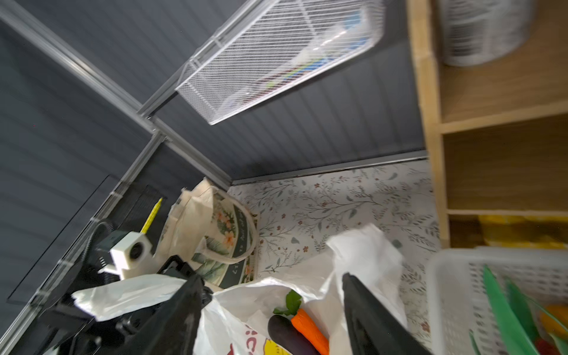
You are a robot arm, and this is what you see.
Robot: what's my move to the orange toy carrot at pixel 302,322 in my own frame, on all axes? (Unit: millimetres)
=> 61 millimetres to the right, 345 millimetres down, 169 millimetres forward
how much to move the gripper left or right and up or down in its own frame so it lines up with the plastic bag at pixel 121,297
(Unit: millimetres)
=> 146 millimetres to the left, 100 millimetres down
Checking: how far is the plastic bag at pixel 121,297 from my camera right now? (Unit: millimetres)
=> 193 millimetres
